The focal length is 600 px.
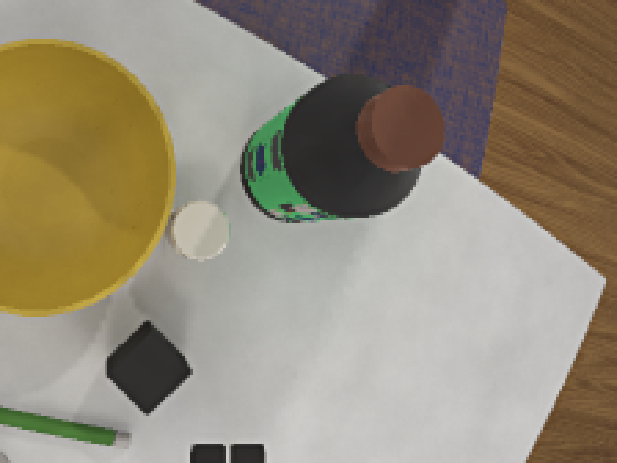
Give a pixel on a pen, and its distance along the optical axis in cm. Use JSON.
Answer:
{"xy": [53, 425], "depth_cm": 29.9}

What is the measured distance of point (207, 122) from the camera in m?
0.337

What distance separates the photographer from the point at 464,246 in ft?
1.275

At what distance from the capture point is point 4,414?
0.952 feet

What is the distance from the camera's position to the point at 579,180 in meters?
1.562

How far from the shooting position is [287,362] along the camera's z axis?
35.1 cm

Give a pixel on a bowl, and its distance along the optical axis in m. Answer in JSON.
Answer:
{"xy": [39, 177], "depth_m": 0.304}

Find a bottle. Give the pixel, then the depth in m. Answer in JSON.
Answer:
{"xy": [342, 150], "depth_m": 0.229}

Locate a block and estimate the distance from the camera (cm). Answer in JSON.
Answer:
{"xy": [147, 367], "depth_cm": 28.3}

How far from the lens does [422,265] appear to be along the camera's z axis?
0.379 meters

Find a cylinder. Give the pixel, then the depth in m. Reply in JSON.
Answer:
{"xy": [196, 230], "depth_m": 0.298}
